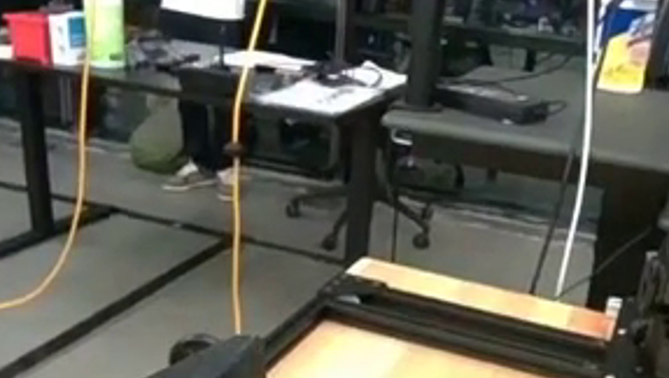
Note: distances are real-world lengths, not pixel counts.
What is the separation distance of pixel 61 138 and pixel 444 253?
2148 mm

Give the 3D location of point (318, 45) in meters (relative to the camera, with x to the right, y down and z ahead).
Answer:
(-0.062, -0.695, 3.778)

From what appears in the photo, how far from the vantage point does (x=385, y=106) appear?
2.379 meters

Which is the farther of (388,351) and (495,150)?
(495,150)

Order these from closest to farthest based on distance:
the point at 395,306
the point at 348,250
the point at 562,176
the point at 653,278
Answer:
the point at 653,278
the point at 395,306
the point at 562,176
the point at 348,250

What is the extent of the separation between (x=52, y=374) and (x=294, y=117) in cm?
104.9

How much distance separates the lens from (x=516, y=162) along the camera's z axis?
1.100 meters

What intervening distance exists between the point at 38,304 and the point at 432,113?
1.968 meters

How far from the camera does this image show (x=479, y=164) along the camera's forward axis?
3.698ft

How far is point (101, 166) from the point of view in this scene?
4.114 meters

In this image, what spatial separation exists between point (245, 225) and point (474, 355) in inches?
107.70

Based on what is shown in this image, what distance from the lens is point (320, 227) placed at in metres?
3.488

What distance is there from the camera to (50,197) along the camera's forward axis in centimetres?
319.7

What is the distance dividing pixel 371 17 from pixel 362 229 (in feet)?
4.678

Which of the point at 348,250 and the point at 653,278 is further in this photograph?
the point at 348,250

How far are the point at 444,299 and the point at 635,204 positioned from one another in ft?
1.190

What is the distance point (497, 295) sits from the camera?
0.893m

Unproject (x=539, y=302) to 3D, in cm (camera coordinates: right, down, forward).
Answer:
(24.8, 13.6, 87.8)

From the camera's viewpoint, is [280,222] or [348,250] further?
[280,222]

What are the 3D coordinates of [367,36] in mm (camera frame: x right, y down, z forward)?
(169, -717, 3626)

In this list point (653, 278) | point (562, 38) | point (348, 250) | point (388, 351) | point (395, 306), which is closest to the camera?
point (653, 278)

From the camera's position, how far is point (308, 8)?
372.0cm

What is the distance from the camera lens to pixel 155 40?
2.768 m
